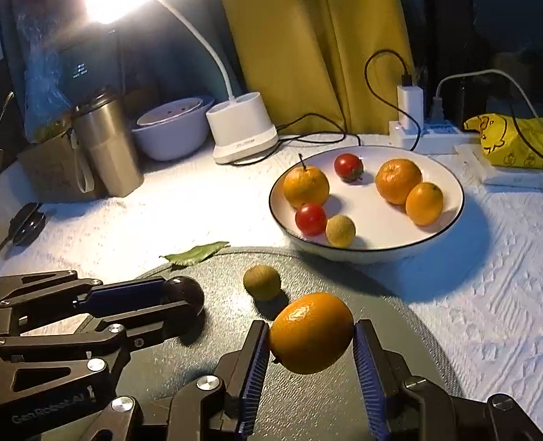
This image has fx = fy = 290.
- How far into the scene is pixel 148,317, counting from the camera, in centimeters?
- 13.3 cm
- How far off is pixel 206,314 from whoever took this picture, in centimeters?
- 21.0 cm
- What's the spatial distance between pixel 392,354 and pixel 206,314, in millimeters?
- 155 mm
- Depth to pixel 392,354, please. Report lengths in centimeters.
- 8.7 cm
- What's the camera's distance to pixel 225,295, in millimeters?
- 222 mm
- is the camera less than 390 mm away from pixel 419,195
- yes
